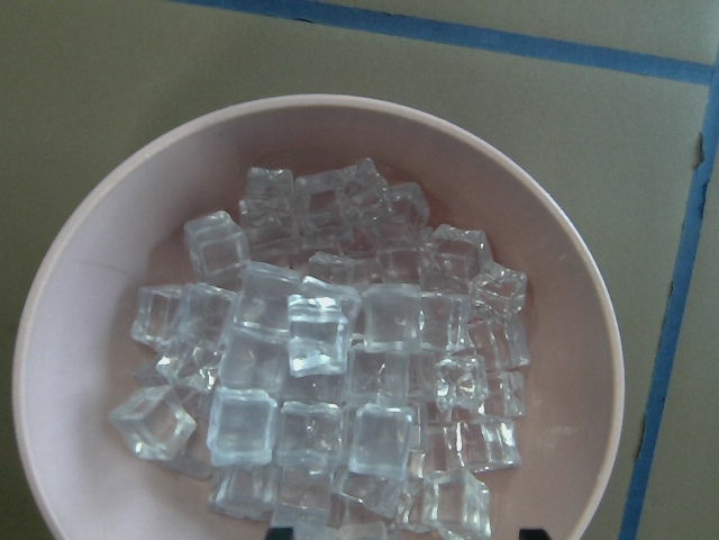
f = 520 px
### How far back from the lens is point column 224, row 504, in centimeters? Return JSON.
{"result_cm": 21.3}

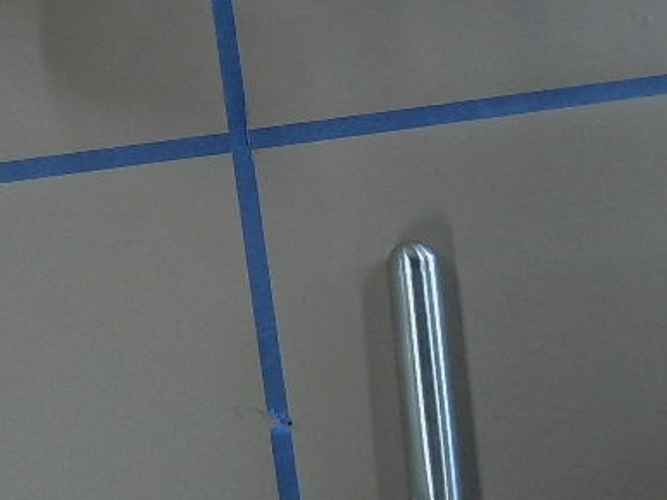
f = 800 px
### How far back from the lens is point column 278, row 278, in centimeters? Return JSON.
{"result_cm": 38.3}

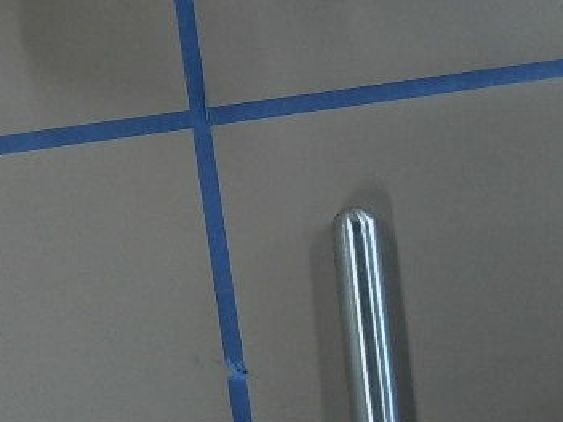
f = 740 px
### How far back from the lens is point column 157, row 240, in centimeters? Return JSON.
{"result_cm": 39.3}

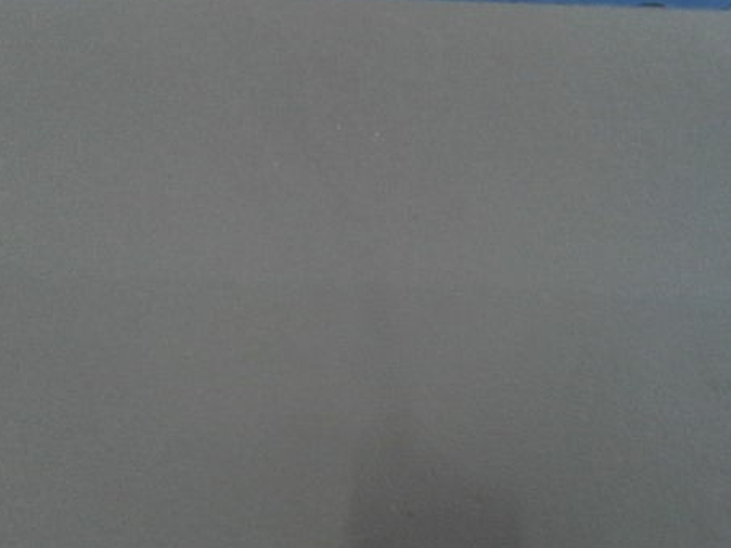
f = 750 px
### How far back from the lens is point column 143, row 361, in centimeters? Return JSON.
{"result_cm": 17.8}

